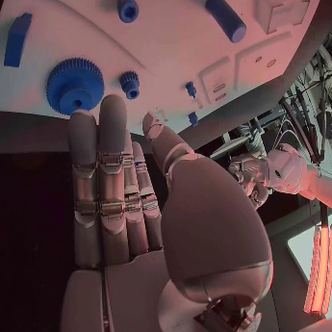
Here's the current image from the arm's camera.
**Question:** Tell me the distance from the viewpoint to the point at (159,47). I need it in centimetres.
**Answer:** 10.8cm

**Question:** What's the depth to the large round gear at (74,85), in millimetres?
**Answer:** 93mm

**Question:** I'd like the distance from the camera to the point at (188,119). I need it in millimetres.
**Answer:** 319mm

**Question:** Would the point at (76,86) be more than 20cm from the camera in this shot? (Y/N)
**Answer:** N

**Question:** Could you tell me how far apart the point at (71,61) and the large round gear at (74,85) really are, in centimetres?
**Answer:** 1.9cm

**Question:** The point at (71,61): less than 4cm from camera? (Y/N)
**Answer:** N

